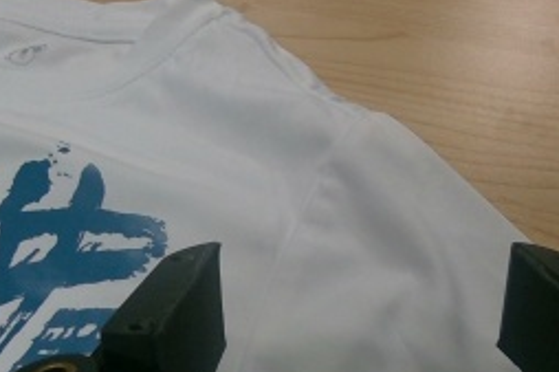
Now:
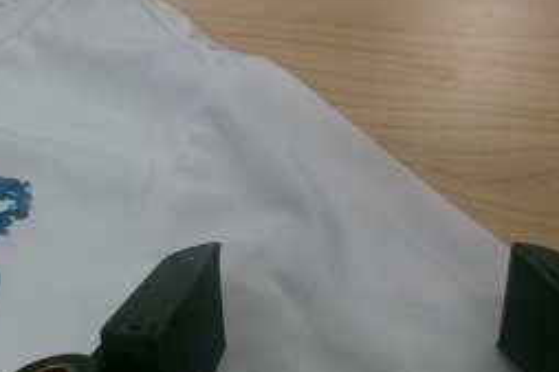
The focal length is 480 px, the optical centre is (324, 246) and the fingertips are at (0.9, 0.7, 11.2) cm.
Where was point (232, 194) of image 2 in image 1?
[359, 250]
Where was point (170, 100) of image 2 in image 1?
[295, 149]
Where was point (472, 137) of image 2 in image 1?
out of view
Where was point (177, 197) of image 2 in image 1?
[306, 248]
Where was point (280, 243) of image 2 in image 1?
[407, 302]
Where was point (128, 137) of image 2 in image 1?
[256, 183]
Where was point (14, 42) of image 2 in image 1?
[143, 81]
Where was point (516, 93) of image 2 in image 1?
out of view
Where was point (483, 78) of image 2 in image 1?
out of view
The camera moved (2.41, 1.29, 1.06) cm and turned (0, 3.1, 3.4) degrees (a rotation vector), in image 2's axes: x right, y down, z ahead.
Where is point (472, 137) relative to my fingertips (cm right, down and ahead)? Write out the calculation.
Match in image 1: out of view, so can't triangulate
Estimated depth ≈ 13.8 cm
Right of the camera = (x - centre x) × depth / focal length = (472 - 324) × 13.8 / 480 = 4.3 cm
Down from the camera = (y - centre y) × depth / focal length = (137 - 246) × 13.8 / 480 = -3.1 cm
Offset = (right, down, depth) - fingertips = (4.3, -3.1, 13.8) - (0.9, 0.7, 11.2) = (3.4, -3.8, 2.6) cm
Would the fingertips close on that exact spot? no
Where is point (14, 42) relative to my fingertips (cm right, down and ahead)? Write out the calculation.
Match in image 1: (143, 81)
Lens distortion: small
Corrected for the turn = (143, 81) rotated by (0, -3.1, -3.4) degrees = (103, 89)
Shift in x = 103 - 14 = 89 px
Pixels from centre = 103 - 324 = -221 px
Depth = (focal length × move right - pixels from centre × move ahead) / shift = (480 × 2.41 - (-221) × 1.06) / 89 = (1156.8 - (-234.26)) / 89 = 1391.06 / 89 = 15.6 cm
Right of the camera = (x - centre x) × depth / focal length = (14 - 324) × 15.6 / 480 = -10.1 cm
Down from the camera = (y - centre y) × depth / focal length = (42 - 246) × 15.6 / 480 = -6.6 cm
Offset = (right, down, depth) - fingertips = (-10.1, -6.6, 15.6) - (0.9, 0.7, 11.2) = (-11.0, -7.3, 4.4) cm
Would the fingertips close on that exact spot? no
